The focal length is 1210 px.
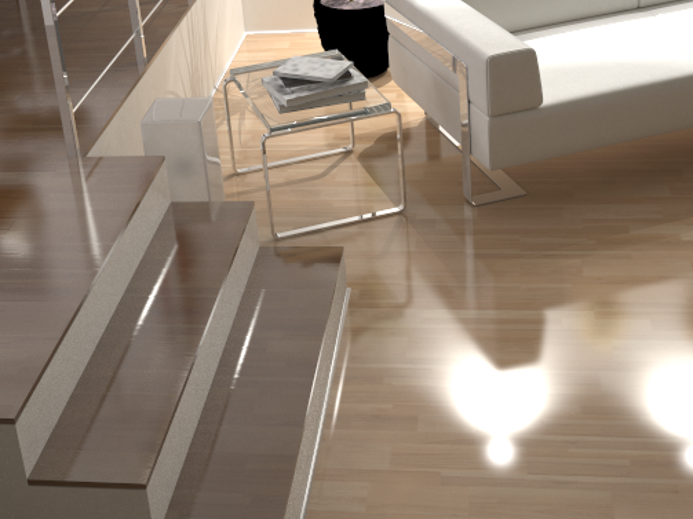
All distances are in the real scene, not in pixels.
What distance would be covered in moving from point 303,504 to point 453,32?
5.50ft

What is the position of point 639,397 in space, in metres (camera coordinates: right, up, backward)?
(0.72, -0.33, -3.11)

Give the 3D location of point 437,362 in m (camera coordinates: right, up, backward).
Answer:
(0.24, -0.27, -3.29)

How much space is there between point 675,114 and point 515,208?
23.4 inches

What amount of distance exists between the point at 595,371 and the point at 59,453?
1.40 m

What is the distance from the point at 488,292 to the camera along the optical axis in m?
3.56

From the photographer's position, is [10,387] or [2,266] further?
[2,266]

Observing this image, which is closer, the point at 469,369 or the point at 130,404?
the point at 130,404

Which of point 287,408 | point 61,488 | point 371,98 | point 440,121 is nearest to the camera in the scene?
point 61,488

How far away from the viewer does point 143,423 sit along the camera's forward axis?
8.67 feet

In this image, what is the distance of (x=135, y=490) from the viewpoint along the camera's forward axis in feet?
8.16

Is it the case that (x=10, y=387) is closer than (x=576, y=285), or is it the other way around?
(x=10, y=387)

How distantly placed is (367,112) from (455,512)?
144cm

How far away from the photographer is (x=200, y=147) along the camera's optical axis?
3640 millimetres

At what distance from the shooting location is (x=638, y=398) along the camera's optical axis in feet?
10.2

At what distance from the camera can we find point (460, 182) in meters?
4.18

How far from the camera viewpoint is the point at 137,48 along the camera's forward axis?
13.5 ft

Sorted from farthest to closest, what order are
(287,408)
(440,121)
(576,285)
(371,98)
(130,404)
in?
(440,121)
(371,98)
(576,285)
(287,408)
(130,404)

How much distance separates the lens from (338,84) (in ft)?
12.6

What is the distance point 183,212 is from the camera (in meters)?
3.47

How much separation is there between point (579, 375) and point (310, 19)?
289cm

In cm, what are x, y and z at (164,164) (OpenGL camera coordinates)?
(-53, 27, -346)

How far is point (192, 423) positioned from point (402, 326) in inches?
32.1
